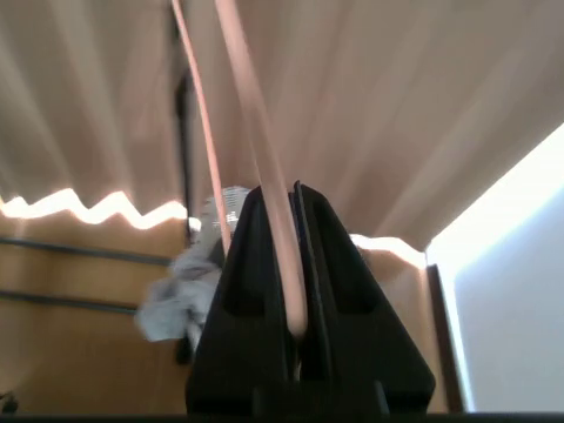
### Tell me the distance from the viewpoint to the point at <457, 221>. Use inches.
About 44.2 in

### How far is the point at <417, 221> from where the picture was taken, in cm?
About 124.7 cm

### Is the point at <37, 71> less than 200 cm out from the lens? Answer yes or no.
Yes

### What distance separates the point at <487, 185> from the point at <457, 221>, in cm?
About 15.6 cm

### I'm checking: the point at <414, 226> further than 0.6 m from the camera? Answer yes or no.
Yes

